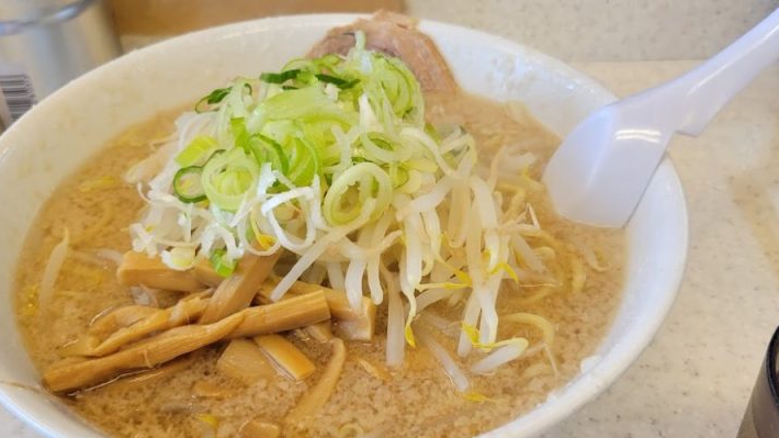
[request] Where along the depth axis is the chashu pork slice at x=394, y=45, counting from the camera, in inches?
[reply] 17.8 inches.
